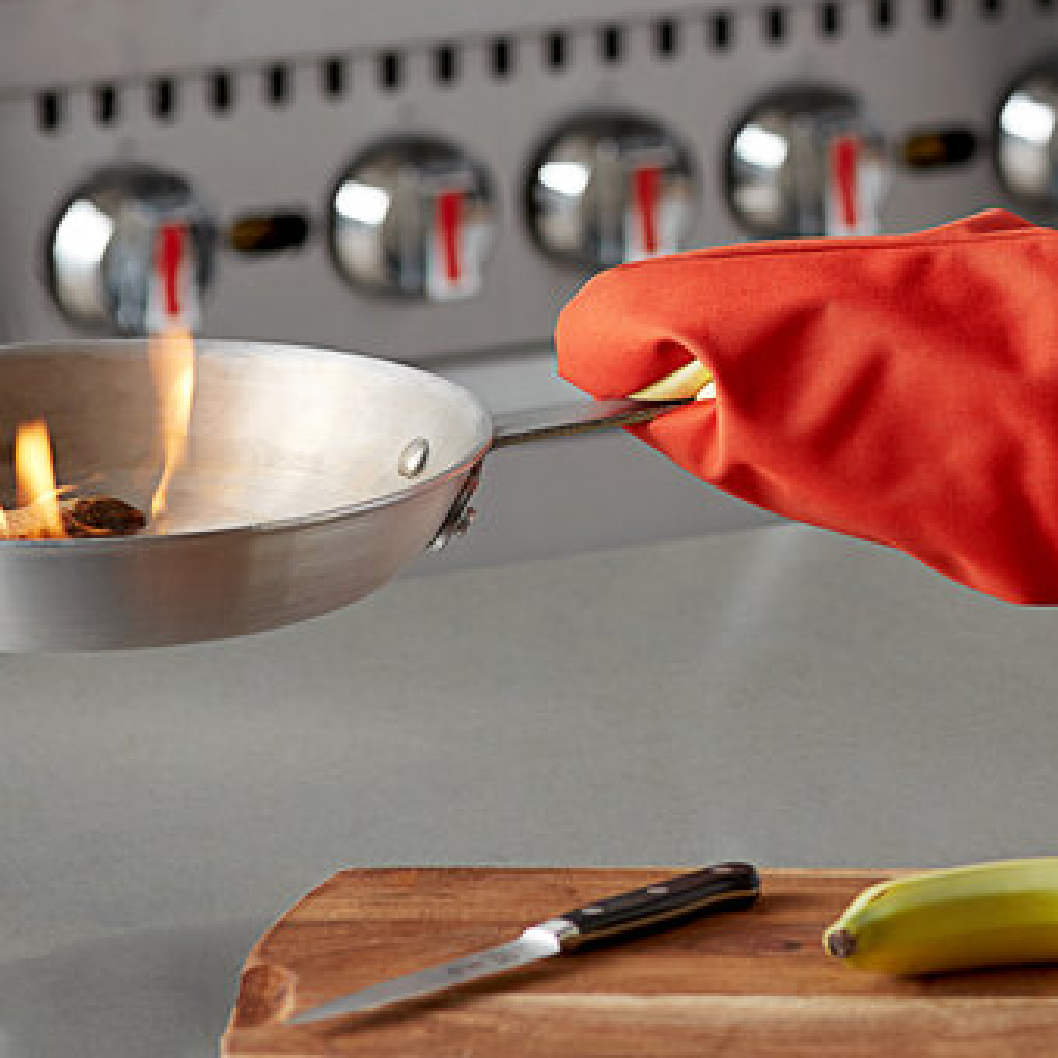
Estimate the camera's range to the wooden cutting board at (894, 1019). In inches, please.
around 71.3 in

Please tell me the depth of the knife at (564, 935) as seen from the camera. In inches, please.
around 72.5 in

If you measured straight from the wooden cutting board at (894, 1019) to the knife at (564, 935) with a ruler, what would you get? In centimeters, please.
around 11.3 cm

